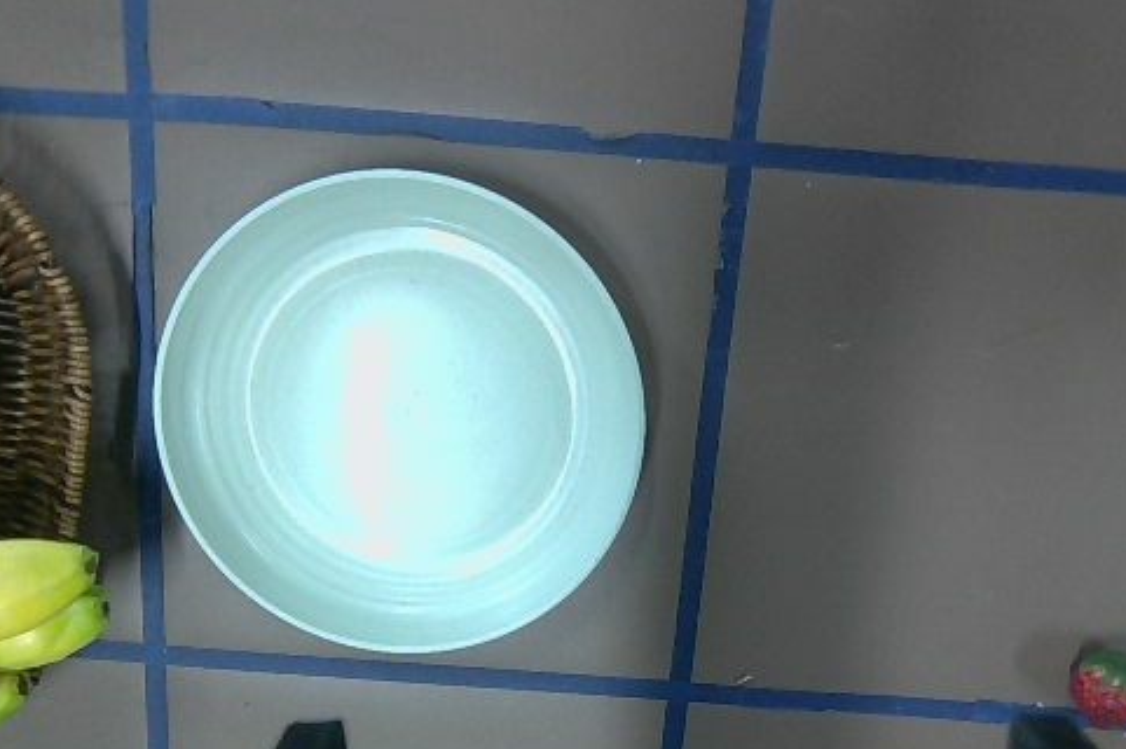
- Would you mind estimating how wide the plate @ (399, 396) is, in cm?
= 19.5
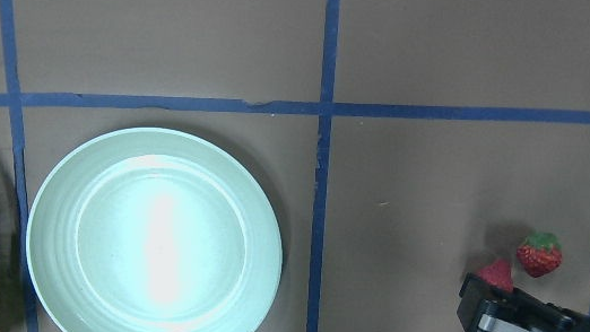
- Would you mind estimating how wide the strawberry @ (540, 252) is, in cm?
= 3.0
